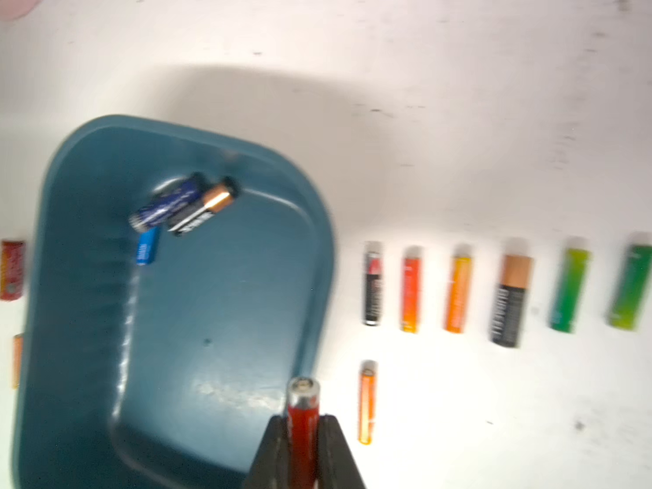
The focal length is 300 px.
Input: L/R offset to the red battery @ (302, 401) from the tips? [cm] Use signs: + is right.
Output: 0.2
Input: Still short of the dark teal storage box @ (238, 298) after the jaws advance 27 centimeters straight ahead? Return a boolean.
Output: false
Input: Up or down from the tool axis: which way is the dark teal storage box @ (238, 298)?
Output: down
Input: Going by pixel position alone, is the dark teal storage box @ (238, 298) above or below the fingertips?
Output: above
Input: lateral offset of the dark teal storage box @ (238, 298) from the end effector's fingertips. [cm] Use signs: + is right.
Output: -4.0
